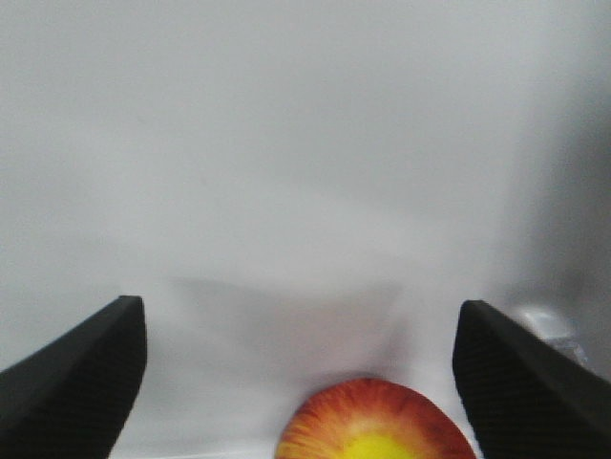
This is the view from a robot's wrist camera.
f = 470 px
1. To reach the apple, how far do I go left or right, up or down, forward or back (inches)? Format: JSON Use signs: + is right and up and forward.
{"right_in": 0.9, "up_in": -2.5, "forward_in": 1.4}
